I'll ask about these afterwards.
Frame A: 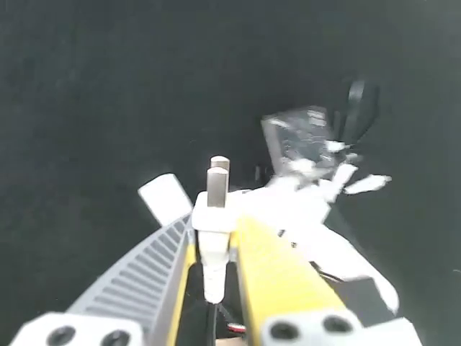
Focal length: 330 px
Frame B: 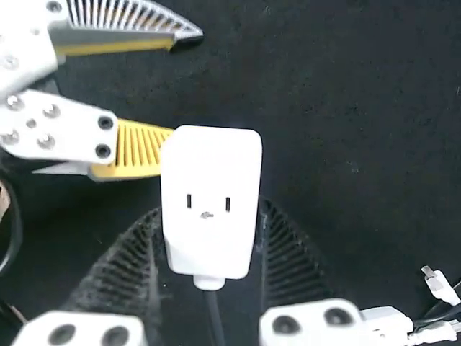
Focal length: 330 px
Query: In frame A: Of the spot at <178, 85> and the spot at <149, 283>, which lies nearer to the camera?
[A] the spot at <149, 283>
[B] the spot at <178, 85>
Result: A
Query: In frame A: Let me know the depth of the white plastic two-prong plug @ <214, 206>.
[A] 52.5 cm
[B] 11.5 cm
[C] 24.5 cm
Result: B
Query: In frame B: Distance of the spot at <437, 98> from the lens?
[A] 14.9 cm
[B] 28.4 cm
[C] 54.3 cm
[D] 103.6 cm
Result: B
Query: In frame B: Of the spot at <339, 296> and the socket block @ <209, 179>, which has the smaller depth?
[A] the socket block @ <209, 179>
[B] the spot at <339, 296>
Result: B
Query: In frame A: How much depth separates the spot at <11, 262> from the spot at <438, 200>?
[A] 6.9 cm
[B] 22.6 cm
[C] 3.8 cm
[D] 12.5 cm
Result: B
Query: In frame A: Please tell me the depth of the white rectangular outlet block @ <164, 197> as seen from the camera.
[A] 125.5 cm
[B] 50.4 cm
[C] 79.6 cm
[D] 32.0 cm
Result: D
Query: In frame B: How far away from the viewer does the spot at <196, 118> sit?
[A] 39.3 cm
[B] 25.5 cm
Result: B
